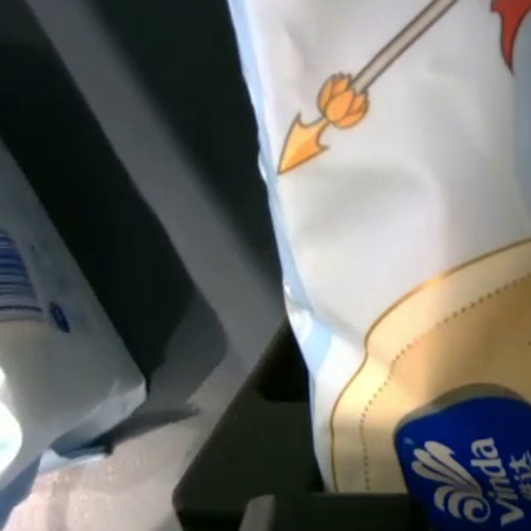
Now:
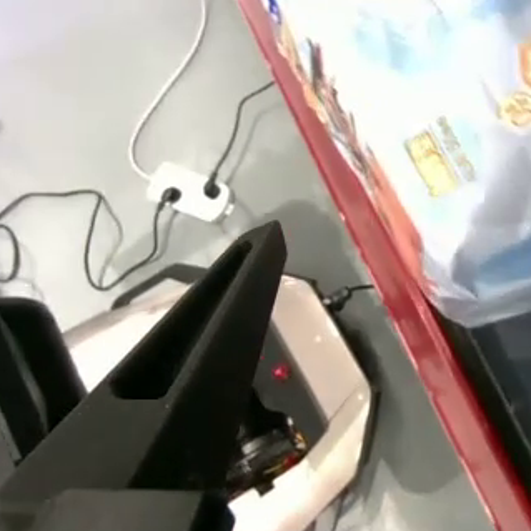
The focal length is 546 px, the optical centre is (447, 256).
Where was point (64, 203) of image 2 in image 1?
out of view
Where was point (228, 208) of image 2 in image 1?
out of view
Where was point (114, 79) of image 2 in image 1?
out of view
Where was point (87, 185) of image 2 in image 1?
out of view
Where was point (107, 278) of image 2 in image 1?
out of view
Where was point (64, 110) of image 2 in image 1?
out of view
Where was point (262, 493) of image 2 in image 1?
out of view
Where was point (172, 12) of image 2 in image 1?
out of view
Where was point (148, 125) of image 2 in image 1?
out of view
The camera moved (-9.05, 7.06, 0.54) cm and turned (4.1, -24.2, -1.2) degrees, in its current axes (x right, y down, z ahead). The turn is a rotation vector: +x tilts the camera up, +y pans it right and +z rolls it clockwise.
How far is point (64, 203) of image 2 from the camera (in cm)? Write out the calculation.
Same point in image 1: out of view, so can't triangulate
Depth by eye ≈ 124.9 cm
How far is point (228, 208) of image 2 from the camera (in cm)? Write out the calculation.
Same point in image 1: out of view, so can't triangulate
Depth by eye ≈ 119.4 cm
